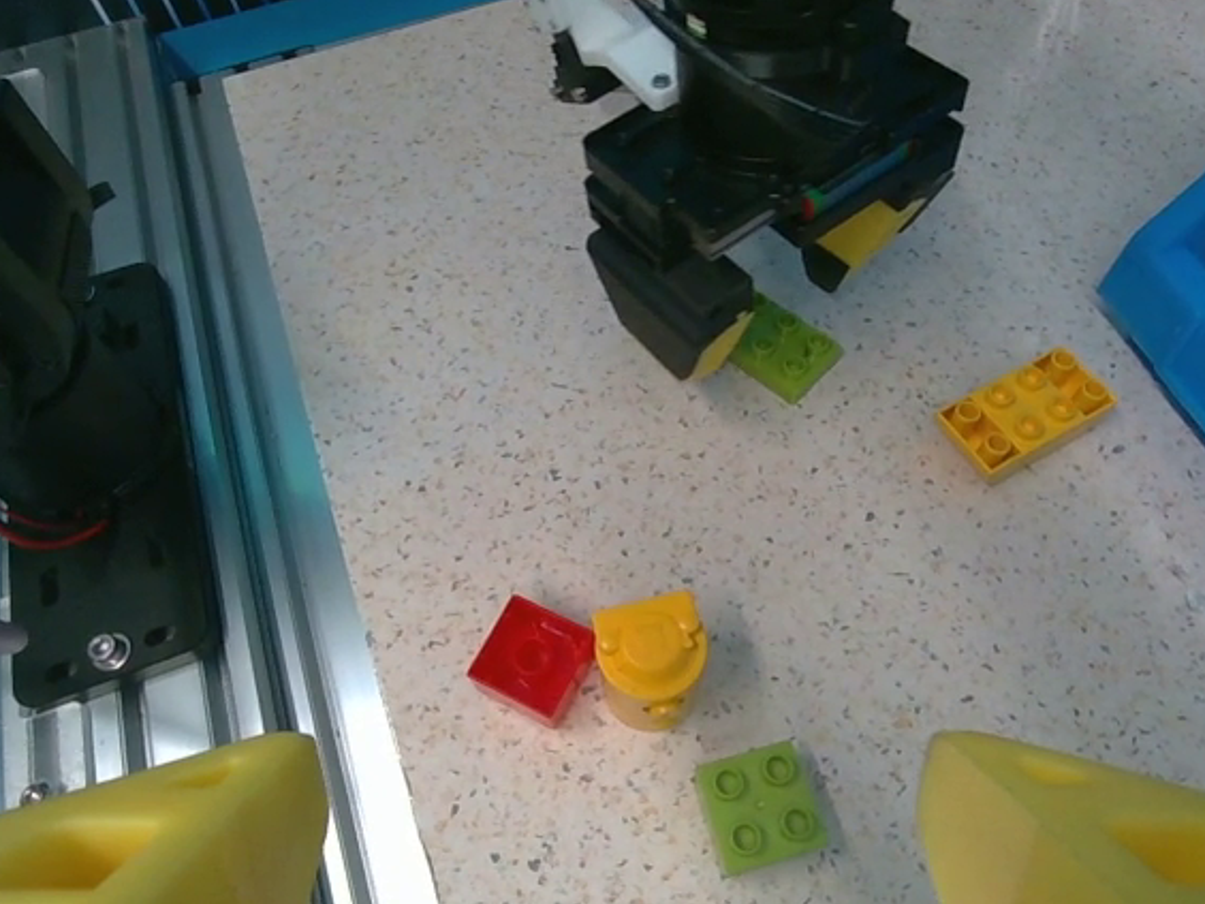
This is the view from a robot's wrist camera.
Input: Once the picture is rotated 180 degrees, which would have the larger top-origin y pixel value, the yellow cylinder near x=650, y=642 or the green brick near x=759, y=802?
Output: The yellow cylinder
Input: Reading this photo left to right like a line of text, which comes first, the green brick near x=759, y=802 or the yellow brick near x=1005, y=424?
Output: The green brick
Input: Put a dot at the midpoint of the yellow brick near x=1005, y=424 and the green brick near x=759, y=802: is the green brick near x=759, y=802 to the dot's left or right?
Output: Left
